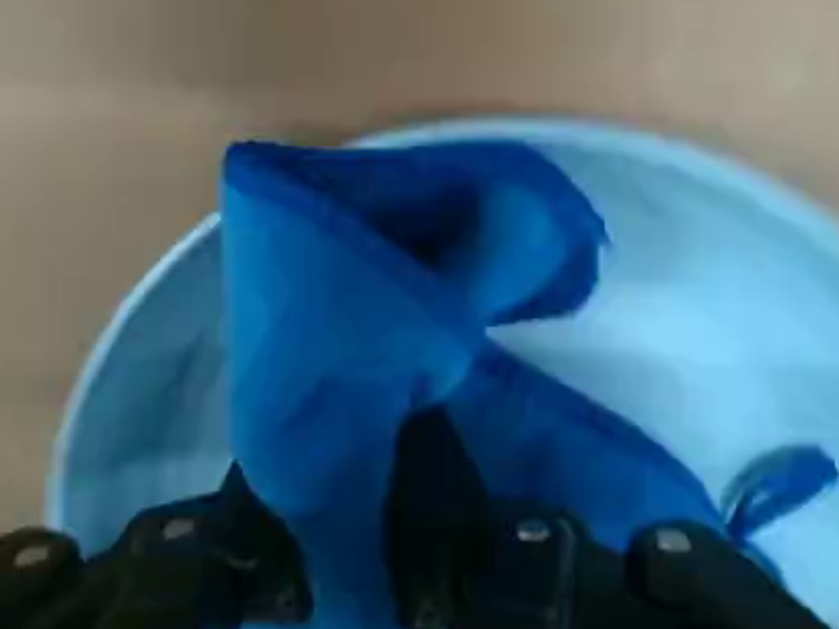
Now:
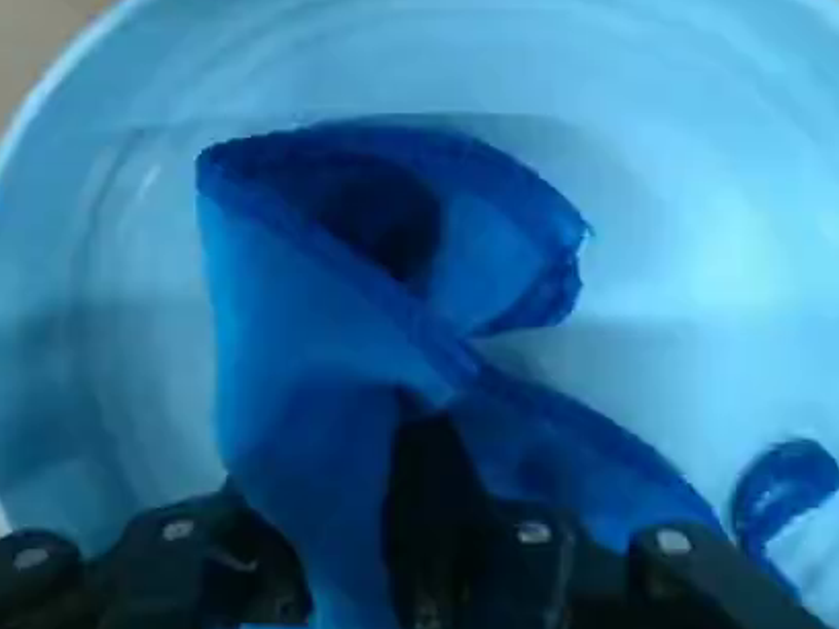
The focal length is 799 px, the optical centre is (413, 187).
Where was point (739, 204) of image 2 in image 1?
[756, 384]
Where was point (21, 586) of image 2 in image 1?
on the gripper
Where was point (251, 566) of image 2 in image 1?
on the gripper
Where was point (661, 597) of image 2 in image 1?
on the gripper
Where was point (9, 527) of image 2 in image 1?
out of view
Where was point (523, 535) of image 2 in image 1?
on the gripper
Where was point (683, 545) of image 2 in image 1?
on the gripper
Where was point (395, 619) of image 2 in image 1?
on the gripper
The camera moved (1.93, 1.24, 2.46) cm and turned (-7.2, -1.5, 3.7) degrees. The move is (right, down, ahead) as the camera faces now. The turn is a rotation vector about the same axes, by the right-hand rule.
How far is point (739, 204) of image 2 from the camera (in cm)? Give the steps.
In image 1: (756, 384)
Lens distortion: small
Corrected for the turn = (756, 384) rotated by (7.2, 1.5, -3.7) degrees = (782, 259)
Disparity in y = 259 - 204 = 55 px
Pixels from centre = 259 - 187 = 72 px
Depth = (focal length · move down - pixels from centre · move ahead) / disparity = (799 · 1.24 - 72 · 2.46) / 55 = (990.76 - 177.12) / 55 = 813.64 / 55 = 14.8 cm
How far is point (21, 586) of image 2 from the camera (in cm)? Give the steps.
In image 1: it moves with the camera, so can't triangulate
Estimated depth ≈ 9.0 cm
